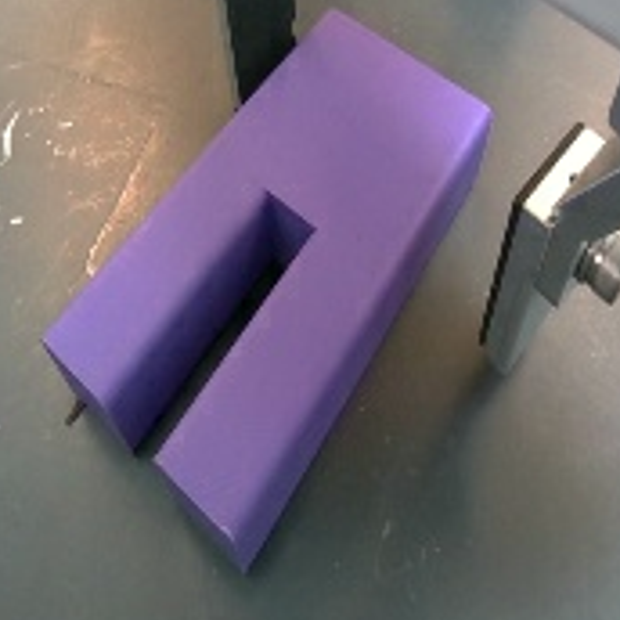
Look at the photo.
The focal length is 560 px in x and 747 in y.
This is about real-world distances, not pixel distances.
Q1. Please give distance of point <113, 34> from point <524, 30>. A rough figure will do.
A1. 135 millimetres

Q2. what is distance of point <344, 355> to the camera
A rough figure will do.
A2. 113 millimetres

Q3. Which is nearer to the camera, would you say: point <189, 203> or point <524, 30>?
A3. point <189, 203>

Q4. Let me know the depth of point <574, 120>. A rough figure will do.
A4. 165 millimetres

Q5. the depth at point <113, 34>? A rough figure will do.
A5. 184 millimetres

